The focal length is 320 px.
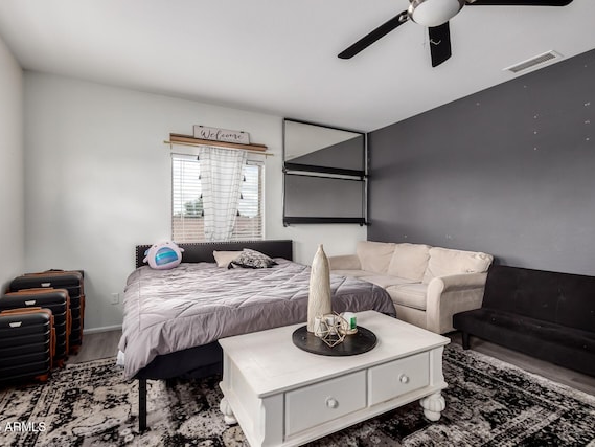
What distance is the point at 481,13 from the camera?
86.4 inches

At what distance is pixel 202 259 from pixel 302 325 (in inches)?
87.0

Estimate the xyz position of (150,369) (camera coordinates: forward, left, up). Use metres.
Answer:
(1.79, 0.82, -0.81)

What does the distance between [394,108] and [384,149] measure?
35.8 inches

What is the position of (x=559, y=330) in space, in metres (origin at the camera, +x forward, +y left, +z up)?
(2.43, -2.07, -0.84)

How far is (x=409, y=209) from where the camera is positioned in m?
4.53

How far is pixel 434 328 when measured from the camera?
2.99 meters

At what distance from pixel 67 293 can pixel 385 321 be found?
2623 millimetres

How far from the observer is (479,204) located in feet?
11.8

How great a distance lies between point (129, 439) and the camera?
1.71 metres

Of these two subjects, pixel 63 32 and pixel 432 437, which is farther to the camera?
pixel 63 32

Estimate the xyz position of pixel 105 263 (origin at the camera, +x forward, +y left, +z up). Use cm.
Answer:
(354, 210, -44)

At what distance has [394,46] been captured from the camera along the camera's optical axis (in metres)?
2.64

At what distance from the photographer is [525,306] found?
2.87 metres

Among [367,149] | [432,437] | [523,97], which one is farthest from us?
[367,149]

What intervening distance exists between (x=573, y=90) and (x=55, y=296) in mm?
4791

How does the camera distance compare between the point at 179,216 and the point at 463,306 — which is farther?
the point at 179,216

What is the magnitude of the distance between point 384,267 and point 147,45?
372 cm

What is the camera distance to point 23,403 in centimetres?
206

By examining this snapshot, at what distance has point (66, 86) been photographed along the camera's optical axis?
3389 mm

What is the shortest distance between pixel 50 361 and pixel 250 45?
2880 millimetres

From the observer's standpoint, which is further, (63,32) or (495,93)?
(495,93)

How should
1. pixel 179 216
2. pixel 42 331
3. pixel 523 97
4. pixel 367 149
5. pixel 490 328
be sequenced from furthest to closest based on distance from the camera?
pixel 367 149 > pixel 179 216 > pixel 523 97 > pixel 490 328 > pixel 42 331
